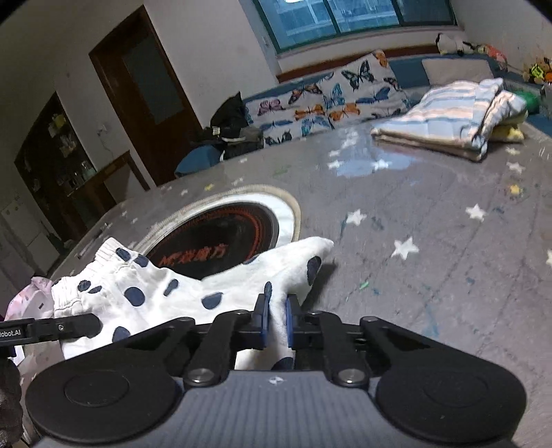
- estimated depth of the spot at pixel (x=199, y=52): 1.65 metres.
- distance the spot at pixel (x=110, y=111) to the spot at pixel (x=331, y=354): 3.01 metres.
- depth of the spot at pixel (x=369, y=328): 0.08 metres.
- the spot at pixel (x=331, y=354) depth: 0.07 metres.
